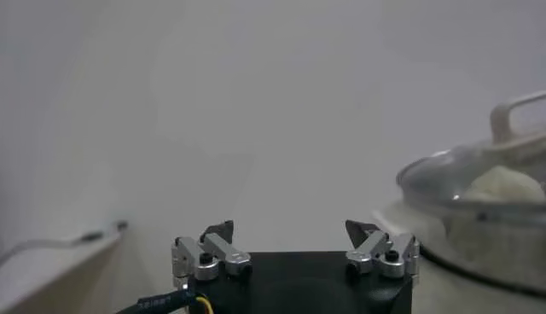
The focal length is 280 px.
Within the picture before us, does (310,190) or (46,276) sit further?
(310,190)

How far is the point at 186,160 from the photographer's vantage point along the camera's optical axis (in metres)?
0.612

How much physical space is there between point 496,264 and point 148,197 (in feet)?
1.979

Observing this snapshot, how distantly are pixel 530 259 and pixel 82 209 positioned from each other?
29.17 inches

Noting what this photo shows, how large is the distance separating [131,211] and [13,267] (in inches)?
8.88

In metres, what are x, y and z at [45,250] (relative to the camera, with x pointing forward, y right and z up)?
(0.601, -0.499, -0.196)

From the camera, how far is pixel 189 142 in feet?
2.004

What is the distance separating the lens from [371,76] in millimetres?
591

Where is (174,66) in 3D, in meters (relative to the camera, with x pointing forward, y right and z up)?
(0.606, -0.220, 0.201)

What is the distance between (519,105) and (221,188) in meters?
0.668

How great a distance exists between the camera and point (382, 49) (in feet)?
1.912

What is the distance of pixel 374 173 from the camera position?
1.993ft

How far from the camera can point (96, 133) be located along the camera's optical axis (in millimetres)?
615

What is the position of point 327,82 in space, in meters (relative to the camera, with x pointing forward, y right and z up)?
(0.596, 0.110, 0.164)

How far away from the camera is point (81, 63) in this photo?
2.007ft

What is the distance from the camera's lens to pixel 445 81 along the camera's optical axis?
592mm

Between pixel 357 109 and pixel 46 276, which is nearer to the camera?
pixel 46 276

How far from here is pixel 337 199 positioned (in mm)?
610

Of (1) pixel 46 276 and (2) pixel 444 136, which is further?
(2) pixel 444 136

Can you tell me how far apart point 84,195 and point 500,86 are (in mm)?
934

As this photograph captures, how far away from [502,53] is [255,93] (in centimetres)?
52.8
